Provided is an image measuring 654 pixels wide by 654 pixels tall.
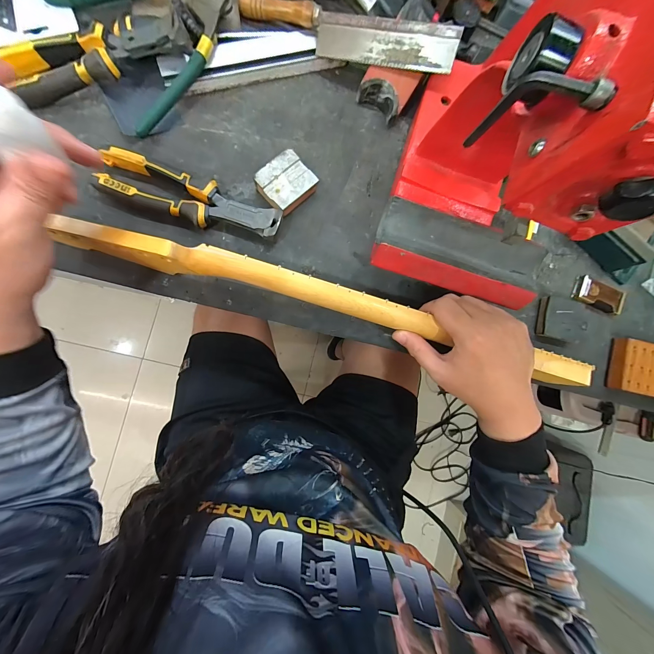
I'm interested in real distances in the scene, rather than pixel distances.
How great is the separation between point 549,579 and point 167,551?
37.7cm

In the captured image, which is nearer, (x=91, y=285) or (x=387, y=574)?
(x=387, y=574)

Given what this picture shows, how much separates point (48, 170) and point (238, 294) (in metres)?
0.19

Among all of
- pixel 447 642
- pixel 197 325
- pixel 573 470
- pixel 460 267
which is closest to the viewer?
pixel 447 642

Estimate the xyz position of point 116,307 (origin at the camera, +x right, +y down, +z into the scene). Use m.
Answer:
(-0.810, -0.076, 1.091)

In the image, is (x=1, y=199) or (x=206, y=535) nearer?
(x=1, y=199)

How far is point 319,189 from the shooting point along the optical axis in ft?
1.20

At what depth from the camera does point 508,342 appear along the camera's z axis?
287 millimetres

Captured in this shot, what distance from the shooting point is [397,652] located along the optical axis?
18.8 cm

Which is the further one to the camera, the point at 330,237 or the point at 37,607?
the point at 330,237

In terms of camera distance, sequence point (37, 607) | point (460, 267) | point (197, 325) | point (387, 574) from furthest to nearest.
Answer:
point (197, 325), point (460, 267), point (387, 574), point (37, 607)

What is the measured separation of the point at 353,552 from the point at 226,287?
30.4cm

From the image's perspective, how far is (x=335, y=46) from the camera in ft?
1.12

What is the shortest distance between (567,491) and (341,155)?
1.23 metres

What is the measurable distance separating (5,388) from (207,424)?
9.87 inches

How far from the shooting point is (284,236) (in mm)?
357

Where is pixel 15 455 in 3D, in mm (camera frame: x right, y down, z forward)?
(-280, 116, 255)

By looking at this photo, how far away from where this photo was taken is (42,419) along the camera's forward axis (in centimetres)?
26.5

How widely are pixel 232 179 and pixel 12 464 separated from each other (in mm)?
360

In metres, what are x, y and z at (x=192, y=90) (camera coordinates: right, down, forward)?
(-0.163, -0.286, 0.342)

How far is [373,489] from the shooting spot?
0.39 m

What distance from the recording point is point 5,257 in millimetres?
189

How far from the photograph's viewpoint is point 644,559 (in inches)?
31.47
